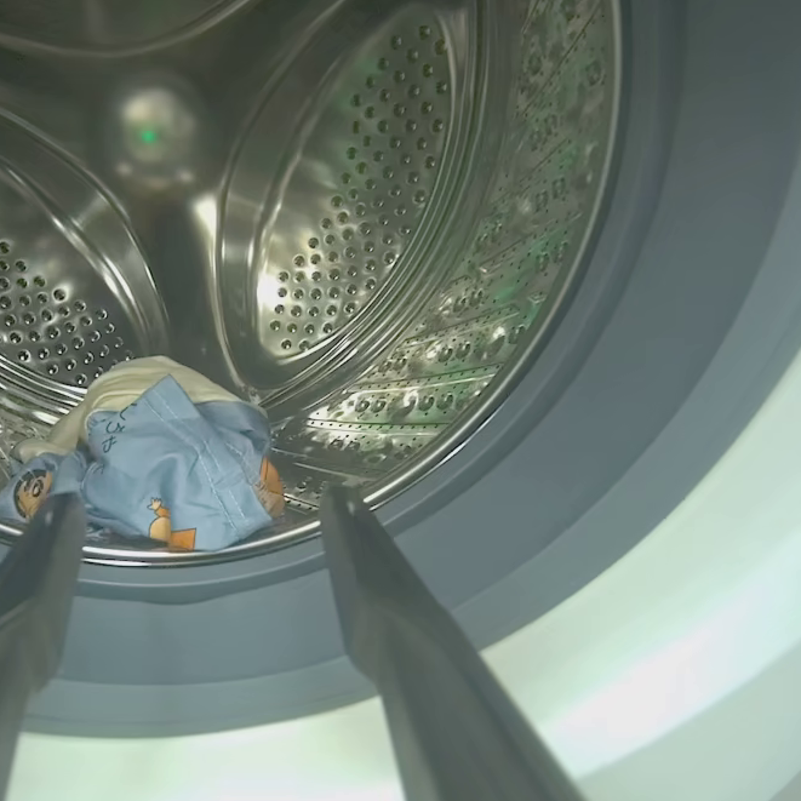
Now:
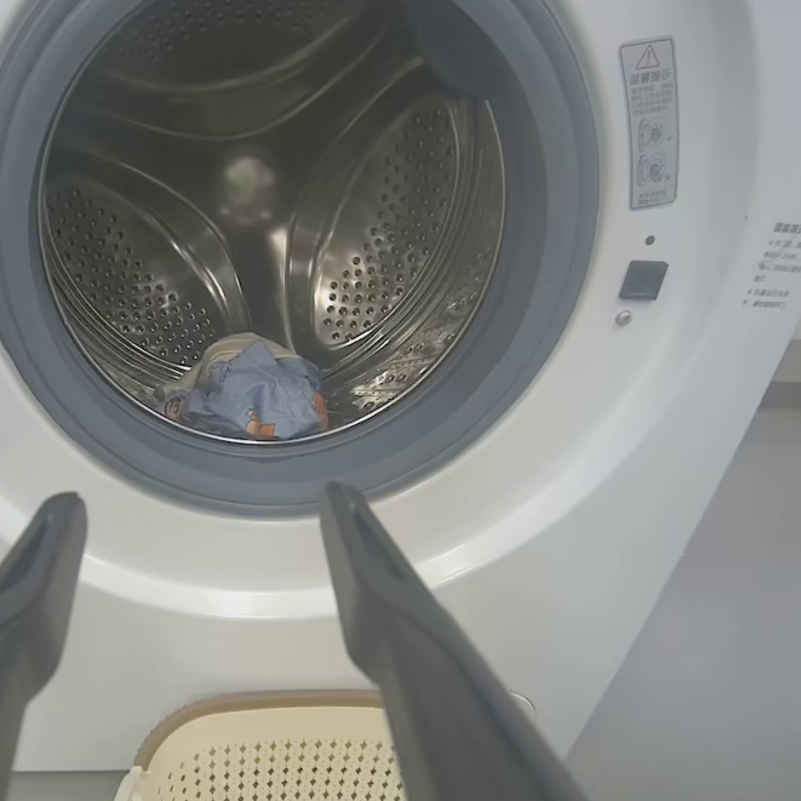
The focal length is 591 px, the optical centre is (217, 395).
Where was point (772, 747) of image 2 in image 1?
out of view
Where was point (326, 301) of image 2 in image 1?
[273, 297]
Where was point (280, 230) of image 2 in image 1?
[207, 200]
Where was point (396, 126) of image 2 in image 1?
[373, 45]
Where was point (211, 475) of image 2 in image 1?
[68, 677]
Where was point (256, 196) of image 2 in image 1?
[170, 149]
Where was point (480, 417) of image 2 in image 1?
[588, 555]
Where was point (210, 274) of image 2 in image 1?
[109, 263]
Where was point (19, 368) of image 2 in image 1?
out of view
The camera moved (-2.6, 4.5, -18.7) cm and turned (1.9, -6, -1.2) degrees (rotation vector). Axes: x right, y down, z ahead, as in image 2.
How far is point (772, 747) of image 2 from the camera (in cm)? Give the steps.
Match in image 1: out of view, so can't triangulate
Depth: about 52.4 cm
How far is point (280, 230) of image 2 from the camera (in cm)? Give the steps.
Match in image 1: (207, 200)
Lens distortion: small
With the camera's turn undone = (207, 200) rotated by (-1.9, 6, 1.2) degrees = (273, 221)
Shift in y = 221 - 230 = -9 px, too small to triangulate
Depth: about 62.1 cm
